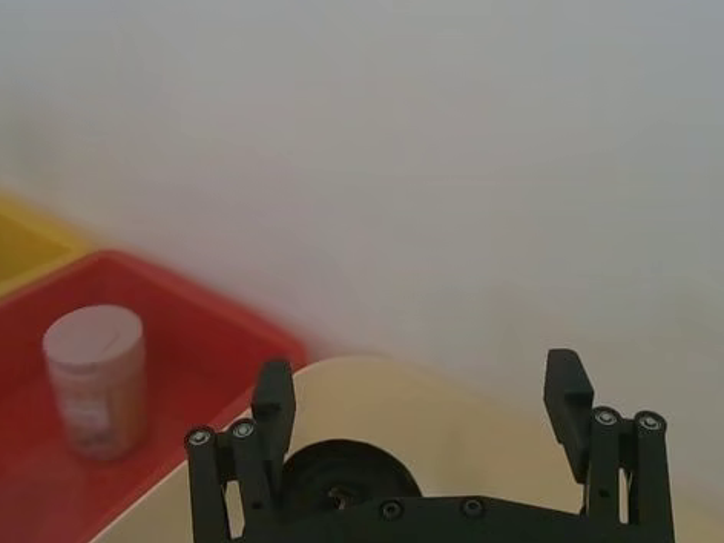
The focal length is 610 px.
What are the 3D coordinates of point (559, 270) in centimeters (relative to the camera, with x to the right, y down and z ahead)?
(9.7, 0.0, 29.2)

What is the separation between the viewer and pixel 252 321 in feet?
1.246

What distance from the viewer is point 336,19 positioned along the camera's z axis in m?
0.288

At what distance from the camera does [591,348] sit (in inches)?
11.89

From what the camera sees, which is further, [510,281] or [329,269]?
[329,269]

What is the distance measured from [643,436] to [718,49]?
15.8 centimetres

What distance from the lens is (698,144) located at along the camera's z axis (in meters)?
0.233

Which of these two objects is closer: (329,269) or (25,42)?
(329,269)

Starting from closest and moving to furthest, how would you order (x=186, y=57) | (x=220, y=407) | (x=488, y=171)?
(x=488, y=171) → (x=186, y=57) → (x=220, y=407)

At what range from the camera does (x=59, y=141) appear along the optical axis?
0.431 m

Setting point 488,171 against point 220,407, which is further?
point 220,407

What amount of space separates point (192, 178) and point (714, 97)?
29.3cm

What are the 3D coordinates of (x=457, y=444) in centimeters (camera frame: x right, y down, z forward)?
(5.5, 9.8, 34.4)

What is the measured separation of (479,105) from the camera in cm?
27.3

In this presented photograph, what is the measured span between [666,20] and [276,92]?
0.637 feet

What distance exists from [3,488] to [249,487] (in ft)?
0.908

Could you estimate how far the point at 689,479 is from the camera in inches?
11.90

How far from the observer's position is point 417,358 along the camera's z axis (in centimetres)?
36.1

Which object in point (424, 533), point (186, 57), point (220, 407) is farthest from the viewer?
point (220, 407)

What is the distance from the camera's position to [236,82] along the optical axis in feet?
1.098

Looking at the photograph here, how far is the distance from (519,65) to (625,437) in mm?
171

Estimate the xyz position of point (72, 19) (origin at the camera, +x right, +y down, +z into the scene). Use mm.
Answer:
(-178, -156, 371)

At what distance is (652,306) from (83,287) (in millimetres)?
349
